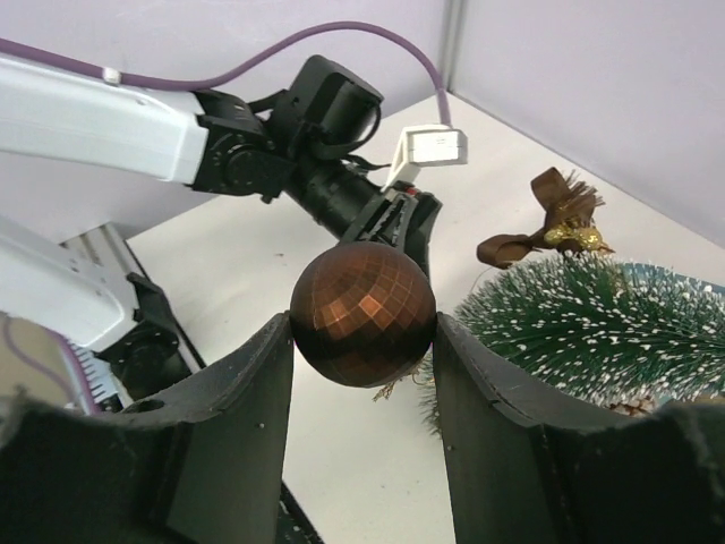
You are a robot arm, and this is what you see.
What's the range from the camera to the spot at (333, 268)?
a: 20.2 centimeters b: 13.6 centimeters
b

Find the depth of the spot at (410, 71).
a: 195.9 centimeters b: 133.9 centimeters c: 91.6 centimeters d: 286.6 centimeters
c

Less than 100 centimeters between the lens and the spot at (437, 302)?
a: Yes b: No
a

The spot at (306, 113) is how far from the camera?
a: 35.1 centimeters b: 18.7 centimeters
a

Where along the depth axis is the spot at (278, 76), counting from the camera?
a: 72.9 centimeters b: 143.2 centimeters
a

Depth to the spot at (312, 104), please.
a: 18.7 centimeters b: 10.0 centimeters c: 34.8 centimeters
c

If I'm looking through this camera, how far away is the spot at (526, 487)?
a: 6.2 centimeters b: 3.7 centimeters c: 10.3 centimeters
a

